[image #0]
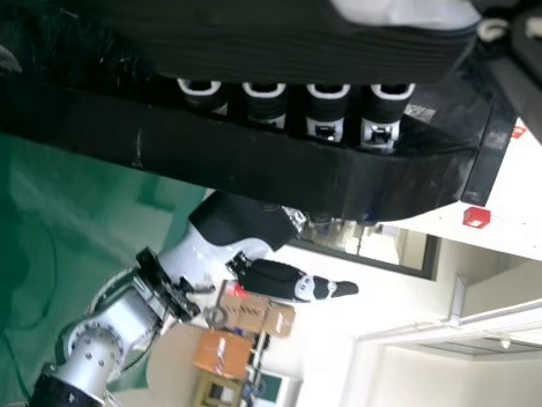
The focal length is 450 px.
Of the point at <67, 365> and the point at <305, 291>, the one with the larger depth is the point at <305, 291>.
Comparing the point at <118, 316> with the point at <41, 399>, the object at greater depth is the point at <118, 316>.
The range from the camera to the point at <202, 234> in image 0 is 35.5 cm.
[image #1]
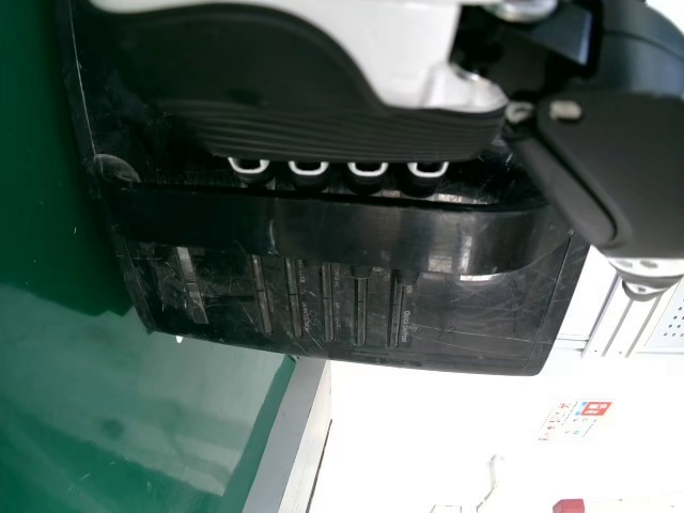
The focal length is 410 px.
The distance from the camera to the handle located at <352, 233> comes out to 12.3 cm.
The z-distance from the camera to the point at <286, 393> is 63.5 cm.
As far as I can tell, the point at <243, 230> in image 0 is 35.1 cm from the camera.
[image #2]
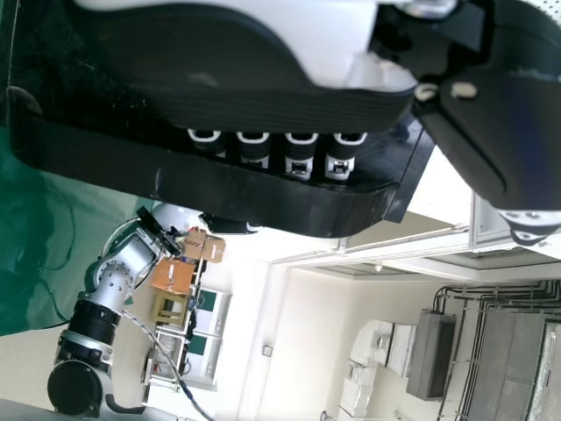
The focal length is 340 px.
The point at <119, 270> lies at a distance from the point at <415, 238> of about 229.8 cm.
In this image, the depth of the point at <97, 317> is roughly 34.0 cm.
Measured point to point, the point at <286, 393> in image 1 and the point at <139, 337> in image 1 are 43.2 cm apart.
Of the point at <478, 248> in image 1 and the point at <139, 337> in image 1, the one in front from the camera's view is the point at <478, 248> in image 1.
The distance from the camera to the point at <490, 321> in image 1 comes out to 16.7 cm.
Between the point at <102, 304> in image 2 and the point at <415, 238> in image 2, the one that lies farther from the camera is the point at <415, 238> in image 2.
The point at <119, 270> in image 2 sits 37.4 cm from the camera.
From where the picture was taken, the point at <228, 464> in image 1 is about 41.3 cm away.
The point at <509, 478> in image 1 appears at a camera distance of 93.1 cm.
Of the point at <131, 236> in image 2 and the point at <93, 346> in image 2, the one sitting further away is the point at <131, 236> in image 2.
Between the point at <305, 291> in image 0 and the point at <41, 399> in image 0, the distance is 23.9 cm.
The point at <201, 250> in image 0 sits 35.8 cm from the camera.
